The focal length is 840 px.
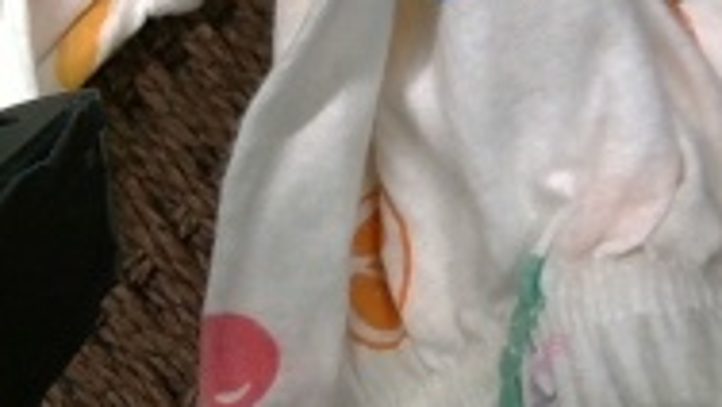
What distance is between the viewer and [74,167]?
0.288 feet

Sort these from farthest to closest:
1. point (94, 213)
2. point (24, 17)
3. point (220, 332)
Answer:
point (24, 17), point (220, 332), point (94, 213)

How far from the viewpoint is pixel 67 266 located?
87 mm

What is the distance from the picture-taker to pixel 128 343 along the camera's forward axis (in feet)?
0.539

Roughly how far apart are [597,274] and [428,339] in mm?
32

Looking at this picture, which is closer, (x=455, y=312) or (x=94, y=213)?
(x=94, y=213)

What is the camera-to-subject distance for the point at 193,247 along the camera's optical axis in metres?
0.161

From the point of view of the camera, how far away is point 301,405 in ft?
0.384

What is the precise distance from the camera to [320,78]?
0.111 metres

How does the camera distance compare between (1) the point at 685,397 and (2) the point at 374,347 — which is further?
(2) the point at 374,347

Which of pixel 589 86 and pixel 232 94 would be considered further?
pixel 232 94

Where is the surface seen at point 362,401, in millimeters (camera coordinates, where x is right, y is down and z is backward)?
(1, 30, -132)

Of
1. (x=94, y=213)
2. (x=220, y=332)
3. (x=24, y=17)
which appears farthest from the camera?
(x=24, y=17)

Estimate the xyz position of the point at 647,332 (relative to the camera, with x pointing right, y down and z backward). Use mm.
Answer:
(35, 16, -102)

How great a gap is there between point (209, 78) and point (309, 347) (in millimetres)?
66

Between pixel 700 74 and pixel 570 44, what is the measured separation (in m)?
0.020

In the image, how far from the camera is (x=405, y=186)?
0.417 ft

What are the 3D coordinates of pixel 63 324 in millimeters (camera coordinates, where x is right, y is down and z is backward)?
(-29, 12, -88)

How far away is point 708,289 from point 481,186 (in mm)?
33

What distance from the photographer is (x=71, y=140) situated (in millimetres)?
87

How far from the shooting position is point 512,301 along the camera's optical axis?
11.9 centimetres

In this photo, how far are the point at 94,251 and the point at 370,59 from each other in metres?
0.044

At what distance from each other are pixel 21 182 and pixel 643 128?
0.074 metres
